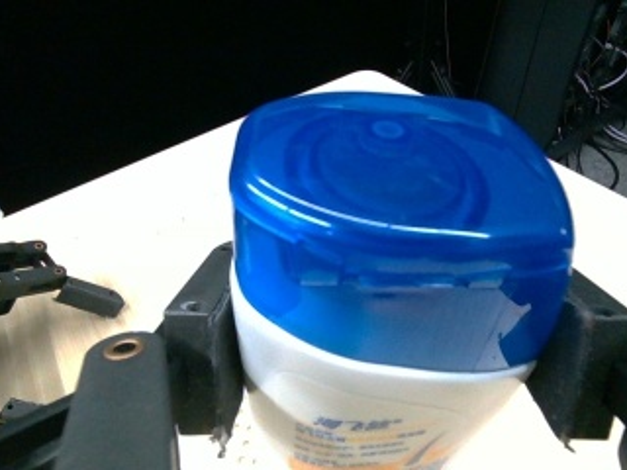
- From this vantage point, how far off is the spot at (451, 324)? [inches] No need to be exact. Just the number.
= 2
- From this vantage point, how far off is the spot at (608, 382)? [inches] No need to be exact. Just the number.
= 3
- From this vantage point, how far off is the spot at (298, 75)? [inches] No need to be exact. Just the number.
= 42
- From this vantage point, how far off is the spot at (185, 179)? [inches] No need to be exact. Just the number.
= 17
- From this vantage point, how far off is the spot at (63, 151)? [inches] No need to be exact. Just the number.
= 33
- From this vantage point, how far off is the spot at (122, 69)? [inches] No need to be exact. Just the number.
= 32
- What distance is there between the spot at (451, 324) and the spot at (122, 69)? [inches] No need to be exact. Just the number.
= 36
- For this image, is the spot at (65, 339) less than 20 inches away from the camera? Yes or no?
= Yes
